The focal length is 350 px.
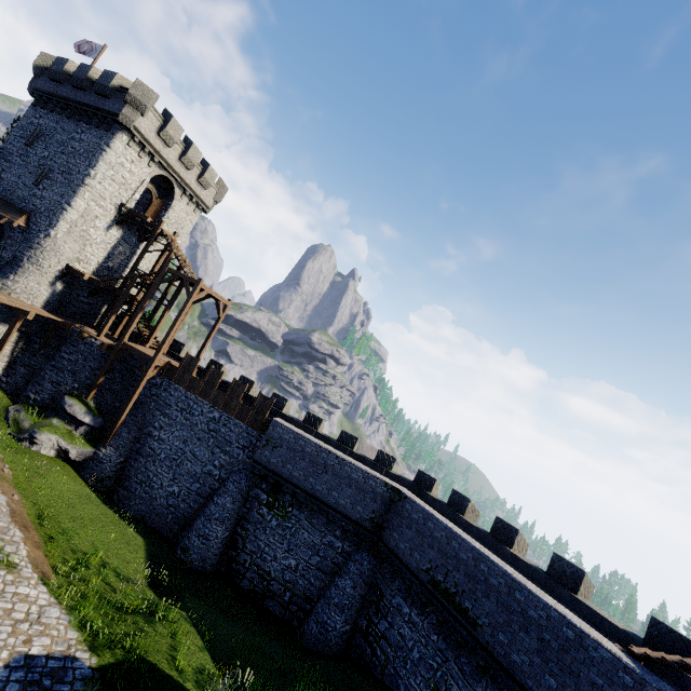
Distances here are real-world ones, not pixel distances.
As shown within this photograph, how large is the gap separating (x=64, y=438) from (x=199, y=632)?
569 inches

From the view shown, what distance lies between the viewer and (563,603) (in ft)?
47.1

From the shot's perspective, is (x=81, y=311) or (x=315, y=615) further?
(x=81, y=311)

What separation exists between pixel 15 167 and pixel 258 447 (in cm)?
2743

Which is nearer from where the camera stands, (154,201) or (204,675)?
(204,675)

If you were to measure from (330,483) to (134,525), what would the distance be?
11117mm

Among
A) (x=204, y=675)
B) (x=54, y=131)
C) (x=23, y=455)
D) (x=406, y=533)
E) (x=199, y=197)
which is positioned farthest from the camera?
(x=199, y=197)

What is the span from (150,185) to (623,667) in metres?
38.5

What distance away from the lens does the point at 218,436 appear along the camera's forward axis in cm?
2153

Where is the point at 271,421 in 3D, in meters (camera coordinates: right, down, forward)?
(-4.51, 4.64, 21.08)

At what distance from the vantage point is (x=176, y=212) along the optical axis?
31078mm

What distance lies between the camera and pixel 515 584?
1248 cm

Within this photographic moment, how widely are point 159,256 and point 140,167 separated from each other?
6625mm

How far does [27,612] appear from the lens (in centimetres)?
1002

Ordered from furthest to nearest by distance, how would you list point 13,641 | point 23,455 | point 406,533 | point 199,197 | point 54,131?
point 199,197 > point 54,131 > point 23,455 > point 406,533 > point 13,641

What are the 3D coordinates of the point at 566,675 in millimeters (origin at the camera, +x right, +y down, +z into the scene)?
(6685, 9987, 10461)

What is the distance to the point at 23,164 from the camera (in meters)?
25.3

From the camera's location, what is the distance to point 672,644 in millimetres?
11914

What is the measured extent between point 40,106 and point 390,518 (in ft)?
125

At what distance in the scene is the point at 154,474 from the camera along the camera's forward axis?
21.7 meters

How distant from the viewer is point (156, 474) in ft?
71.2

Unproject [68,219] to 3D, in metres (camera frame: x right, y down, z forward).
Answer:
(-18.99, -8.62, 23.69)

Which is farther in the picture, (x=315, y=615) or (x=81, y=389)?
(x=81, y=389)
